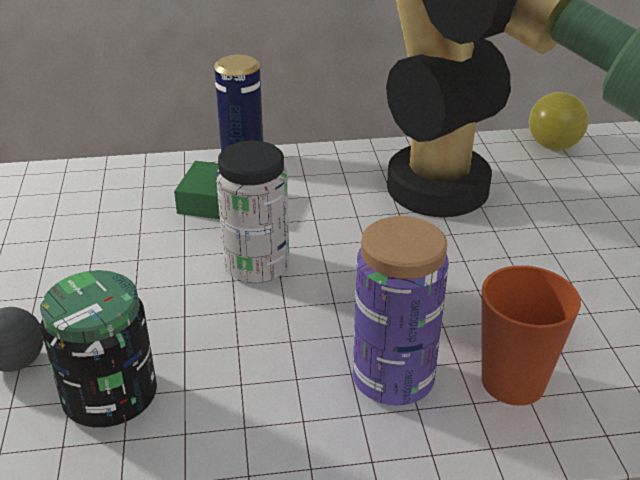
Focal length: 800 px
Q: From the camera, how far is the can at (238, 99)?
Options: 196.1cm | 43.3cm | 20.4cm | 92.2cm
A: 92.2cm
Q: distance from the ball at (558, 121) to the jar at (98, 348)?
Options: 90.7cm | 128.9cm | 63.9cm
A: 63.9cm
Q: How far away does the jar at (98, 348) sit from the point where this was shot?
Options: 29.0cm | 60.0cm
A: 60.0cm
